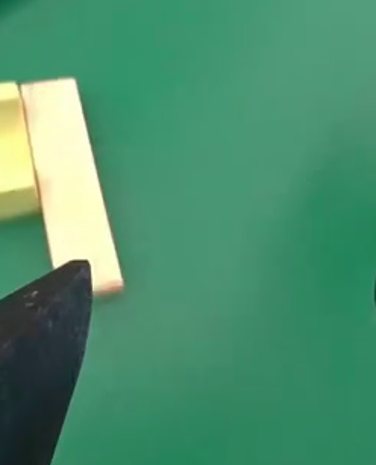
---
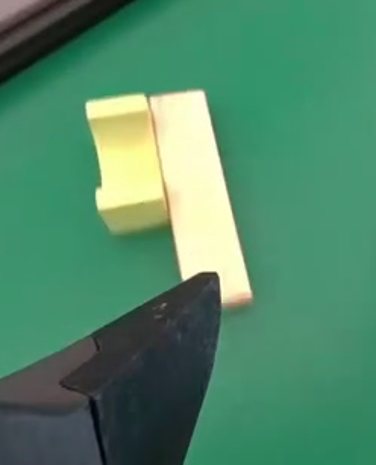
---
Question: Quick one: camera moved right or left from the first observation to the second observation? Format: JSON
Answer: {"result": "left"}

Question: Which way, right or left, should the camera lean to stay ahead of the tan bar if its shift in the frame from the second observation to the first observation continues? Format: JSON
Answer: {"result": "left"}

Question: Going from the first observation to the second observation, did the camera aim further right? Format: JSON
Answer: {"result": "no"}

